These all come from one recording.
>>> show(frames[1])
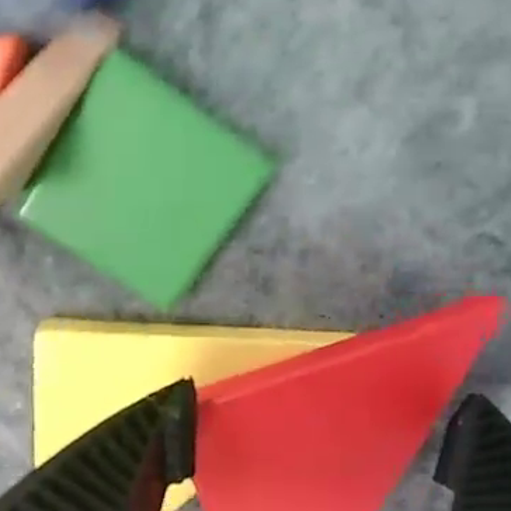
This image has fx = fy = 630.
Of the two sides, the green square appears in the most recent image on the left.
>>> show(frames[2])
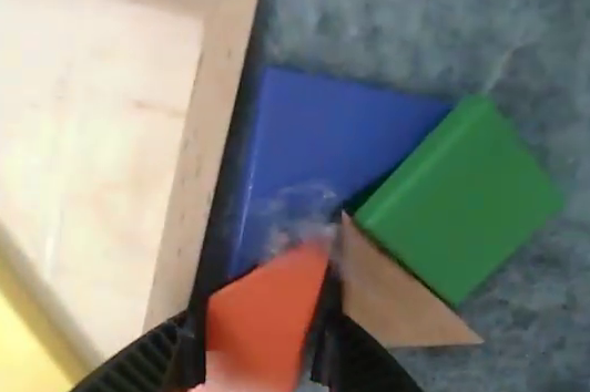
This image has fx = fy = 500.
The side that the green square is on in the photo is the right.
